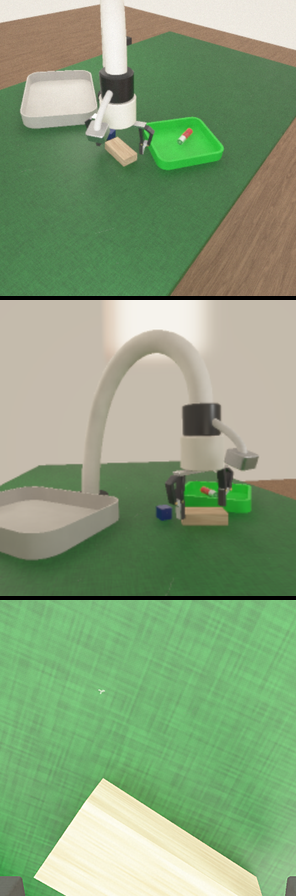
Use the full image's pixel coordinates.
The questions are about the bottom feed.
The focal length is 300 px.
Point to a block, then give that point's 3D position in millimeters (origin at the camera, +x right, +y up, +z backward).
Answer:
[144, 864], at (-1, -45, -115)

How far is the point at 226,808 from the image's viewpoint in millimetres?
127

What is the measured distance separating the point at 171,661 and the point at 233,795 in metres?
0.062

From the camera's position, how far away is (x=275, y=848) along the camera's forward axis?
0.425 ft

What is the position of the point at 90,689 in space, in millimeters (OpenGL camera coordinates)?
(-22, 23, -121)

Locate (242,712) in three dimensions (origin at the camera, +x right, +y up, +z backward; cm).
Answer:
(3.8, 1.4, -11.5)

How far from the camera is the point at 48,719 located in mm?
127

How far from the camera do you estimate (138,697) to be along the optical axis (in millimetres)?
119

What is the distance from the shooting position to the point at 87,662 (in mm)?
119

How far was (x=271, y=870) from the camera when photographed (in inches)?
5.23

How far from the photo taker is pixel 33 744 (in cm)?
13.1

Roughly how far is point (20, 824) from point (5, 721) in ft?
0.157

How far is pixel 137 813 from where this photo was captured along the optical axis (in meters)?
0.123
